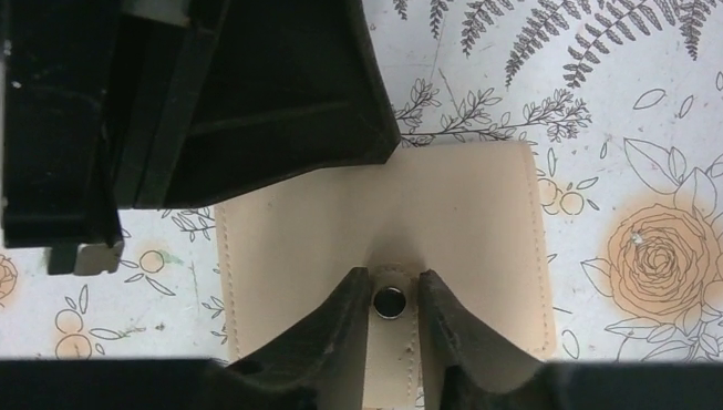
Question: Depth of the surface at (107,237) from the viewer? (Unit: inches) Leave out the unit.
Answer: 3.2

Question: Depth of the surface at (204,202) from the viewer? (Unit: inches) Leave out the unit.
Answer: 4.4

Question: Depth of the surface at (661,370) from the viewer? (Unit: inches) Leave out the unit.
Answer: 1.2

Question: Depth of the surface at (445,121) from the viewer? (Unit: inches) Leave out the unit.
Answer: 6.6

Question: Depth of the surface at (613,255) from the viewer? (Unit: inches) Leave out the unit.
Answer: 6.4

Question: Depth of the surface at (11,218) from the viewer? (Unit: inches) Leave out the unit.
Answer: 2.8

